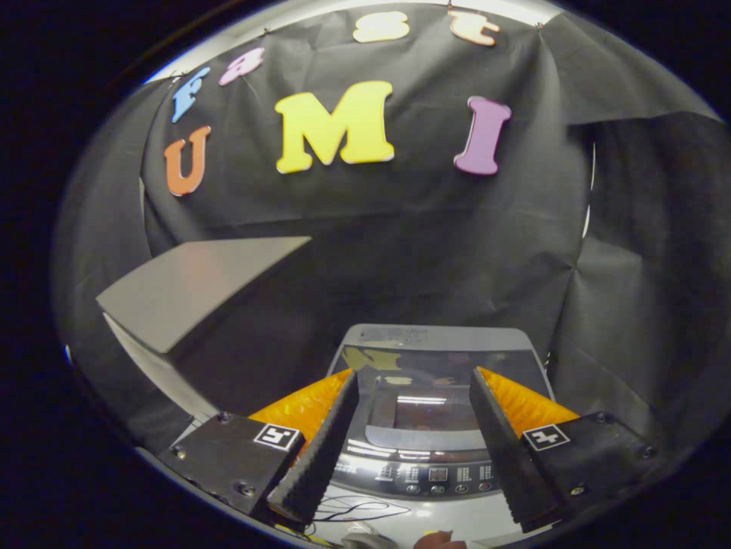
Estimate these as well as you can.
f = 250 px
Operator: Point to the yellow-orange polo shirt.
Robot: This image doesn't seem to have a yellow-orange polo shirt in it.
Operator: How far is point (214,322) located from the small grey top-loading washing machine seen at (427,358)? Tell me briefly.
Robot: Just about 35.0 cm.
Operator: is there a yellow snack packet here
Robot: No.
